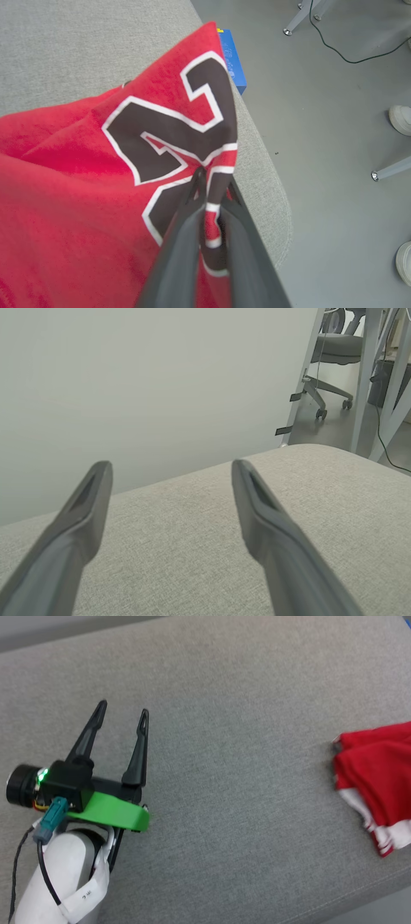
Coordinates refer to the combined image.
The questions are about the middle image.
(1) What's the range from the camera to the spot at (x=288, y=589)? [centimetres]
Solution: ~6.9 cm
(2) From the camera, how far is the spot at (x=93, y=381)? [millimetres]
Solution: ~473 mm
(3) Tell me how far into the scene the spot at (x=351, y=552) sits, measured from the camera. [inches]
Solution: ~12.7 in
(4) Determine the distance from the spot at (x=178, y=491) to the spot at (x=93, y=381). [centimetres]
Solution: ~24.0 cm
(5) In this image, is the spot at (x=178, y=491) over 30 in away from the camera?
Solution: no
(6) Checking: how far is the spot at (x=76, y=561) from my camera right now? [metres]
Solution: ~0.070 m
